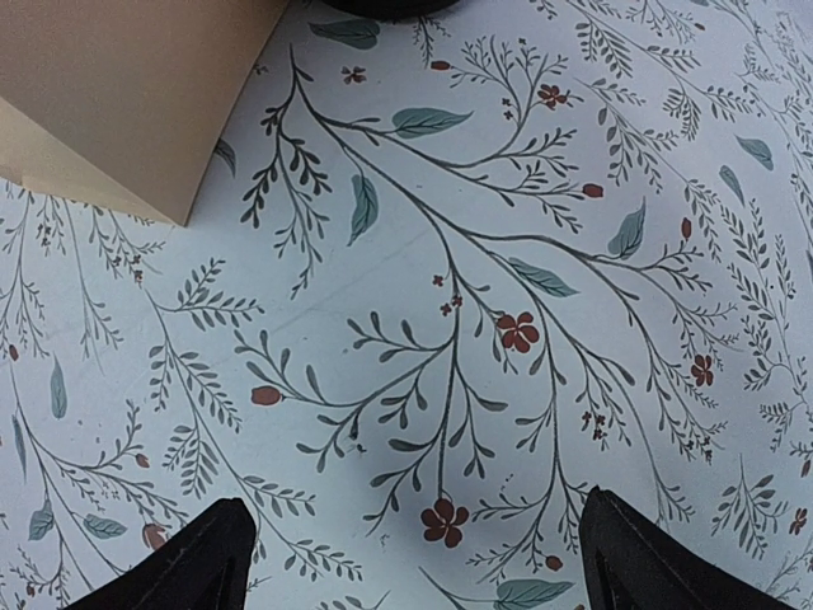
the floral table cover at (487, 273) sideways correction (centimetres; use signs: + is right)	3
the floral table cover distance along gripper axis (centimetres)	8
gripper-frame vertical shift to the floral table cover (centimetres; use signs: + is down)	-3
